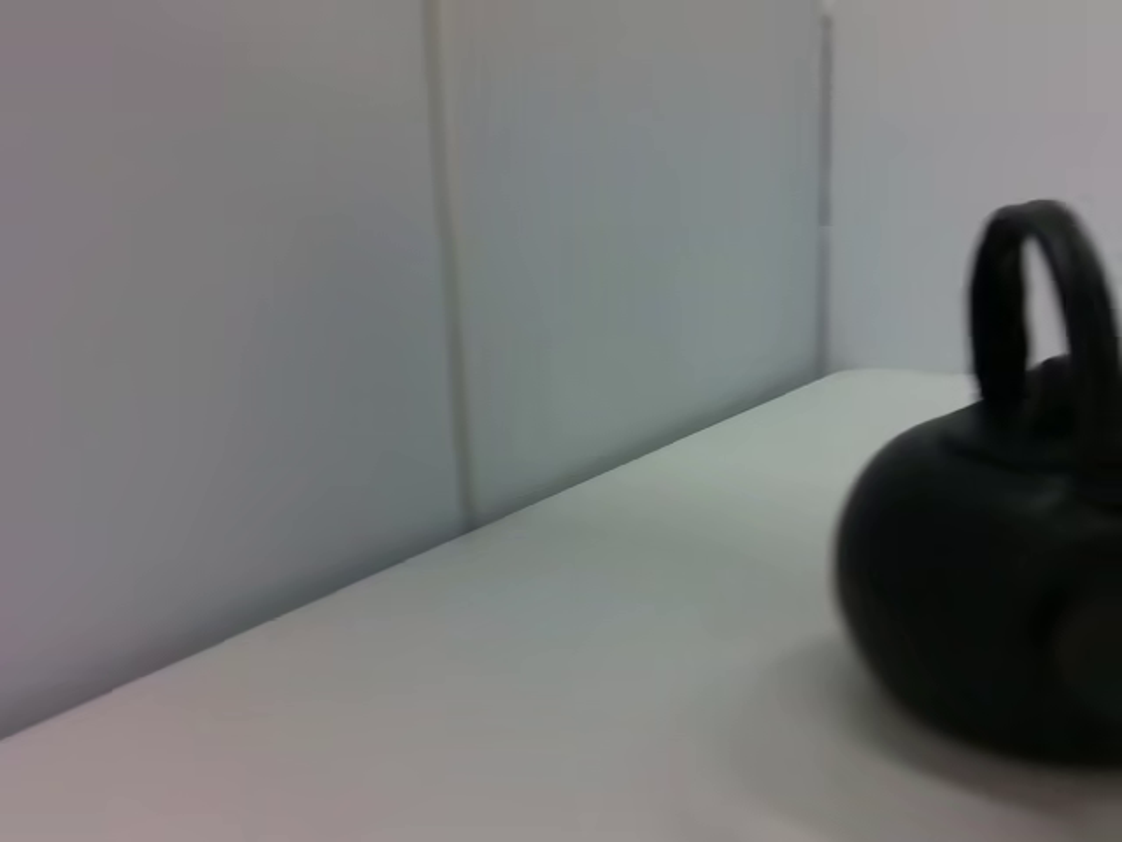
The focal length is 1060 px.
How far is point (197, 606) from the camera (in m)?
0.437
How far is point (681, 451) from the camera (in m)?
0.659
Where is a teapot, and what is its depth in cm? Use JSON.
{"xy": [980, 562], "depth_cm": 28.5}
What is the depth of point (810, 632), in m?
0.404
